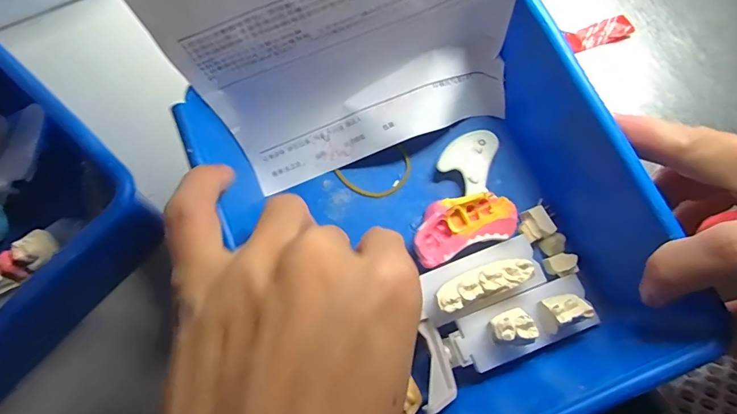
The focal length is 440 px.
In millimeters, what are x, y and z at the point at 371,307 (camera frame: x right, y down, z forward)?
(1, 27, 118)

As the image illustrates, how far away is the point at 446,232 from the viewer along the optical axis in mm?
215

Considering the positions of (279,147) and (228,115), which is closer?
(228,115)

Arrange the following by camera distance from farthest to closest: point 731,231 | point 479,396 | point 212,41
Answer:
point 479,396 > point 212,41 > point 731,231

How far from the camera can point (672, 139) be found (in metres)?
0.161

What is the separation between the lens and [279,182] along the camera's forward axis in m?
0.232

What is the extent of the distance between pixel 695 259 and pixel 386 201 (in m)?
0.131

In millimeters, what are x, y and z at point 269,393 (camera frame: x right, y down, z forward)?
(-24, 45, 105)

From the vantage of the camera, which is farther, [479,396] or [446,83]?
[446,83]

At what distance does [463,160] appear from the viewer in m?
0.222

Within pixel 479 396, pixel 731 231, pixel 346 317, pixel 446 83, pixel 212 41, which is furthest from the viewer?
pixel 446 83

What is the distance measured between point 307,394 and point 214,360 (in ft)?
0.091

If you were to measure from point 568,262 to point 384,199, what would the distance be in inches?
3.71

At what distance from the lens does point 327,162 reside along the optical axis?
0.758 ft

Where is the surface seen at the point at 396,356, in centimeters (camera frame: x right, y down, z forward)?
(0.8, 4.0, 11.8)

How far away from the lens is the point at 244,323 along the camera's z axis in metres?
0.117

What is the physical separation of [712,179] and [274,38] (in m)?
0.172

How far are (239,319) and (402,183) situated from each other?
0.131 metres

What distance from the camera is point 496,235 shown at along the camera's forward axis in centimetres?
21.0

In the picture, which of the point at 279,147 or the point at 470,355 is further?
the point at 279,147

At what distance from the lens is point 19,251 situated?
203 mm

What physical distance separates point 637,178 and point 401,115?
0.348 ft

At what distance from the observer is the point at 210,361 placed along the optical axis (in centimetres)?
11.5
